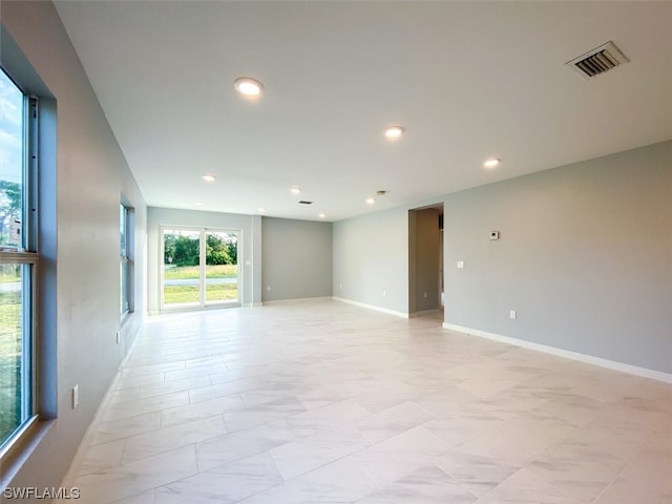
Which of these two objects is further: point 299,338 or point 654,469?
point 299,338

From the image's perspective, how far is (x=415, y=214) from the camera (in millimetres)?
6477

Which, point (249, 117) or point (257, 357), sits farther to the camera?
point (257, 357)

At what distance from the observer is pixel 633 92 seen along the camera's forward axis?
2123 mm

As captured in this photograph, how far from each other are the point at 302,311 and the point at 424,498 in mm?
5665

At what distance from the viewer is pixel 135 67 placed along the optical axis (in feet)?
6.04

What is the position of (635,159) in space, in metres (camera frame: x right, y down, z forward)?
(3.35, -1.04, 3.21)

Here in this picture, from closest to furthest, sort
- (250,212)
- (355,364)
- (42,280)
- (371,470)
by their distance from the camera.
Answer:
(42,280), (371,470), (355,364), (250,212)

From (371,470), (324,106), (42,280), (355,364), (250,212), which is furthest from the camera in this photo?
(250,212)

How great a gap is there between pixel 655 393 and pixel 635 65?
295 centimetres

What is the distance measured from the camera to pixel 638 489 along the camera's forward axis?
162 cm

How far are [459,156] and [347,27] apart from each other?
240 centimetres

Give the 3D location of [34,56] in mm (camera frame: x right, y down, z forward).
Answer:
(-1300, -843, 1238)

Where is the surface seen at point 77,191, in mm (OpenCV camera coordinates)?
(-1604, -374, 1781)

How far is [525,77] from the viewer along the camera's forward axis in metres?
1.92

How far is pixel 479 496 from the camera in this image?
5.14ft

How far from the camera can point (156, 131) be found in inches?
109

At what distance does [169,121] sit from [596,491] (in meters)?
3.97

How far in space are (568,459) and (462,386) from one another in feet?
3.53

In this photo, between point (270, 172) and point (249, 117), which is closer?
point (249, 117)

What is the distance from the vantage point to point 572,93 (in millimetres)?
2117

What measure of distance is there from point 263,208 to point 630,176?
6223 millimetres

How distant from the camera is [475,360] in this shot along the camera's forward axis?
3637mm
